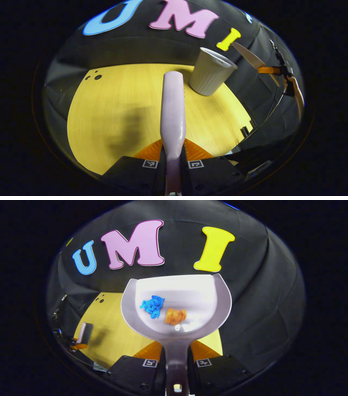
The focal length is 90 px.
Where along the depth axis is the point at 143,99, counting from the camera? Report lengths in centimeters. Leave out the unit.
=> 37.1
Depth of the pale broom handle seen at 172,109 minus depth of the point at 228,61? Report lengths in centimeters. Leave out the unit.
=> -27.6
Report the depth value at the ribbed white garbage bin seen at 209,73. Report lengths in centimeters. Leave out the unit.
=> 35.5
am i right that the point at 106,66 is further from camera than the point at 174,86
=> yes
